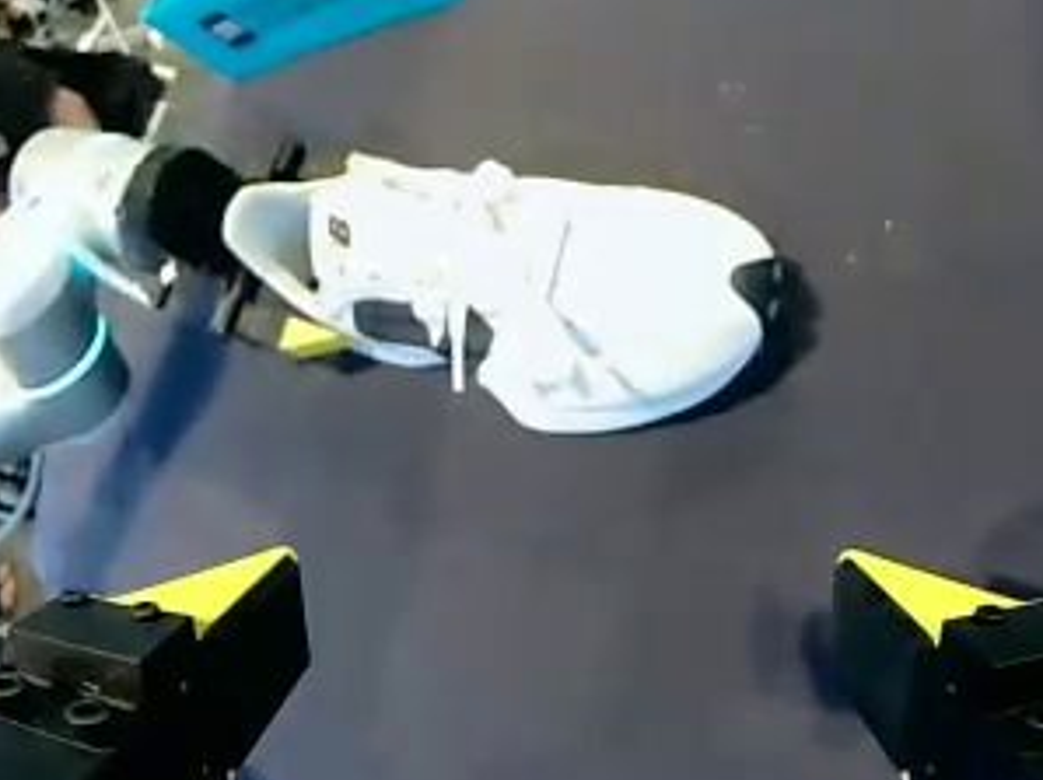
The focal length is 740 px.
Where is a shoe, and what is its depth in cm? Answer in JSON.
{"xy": [603, 309], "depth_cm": 28.1}
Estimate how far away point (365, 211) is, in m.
0.321
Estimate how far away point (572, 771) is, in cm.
28.2
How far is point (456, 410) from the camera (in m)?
0.390
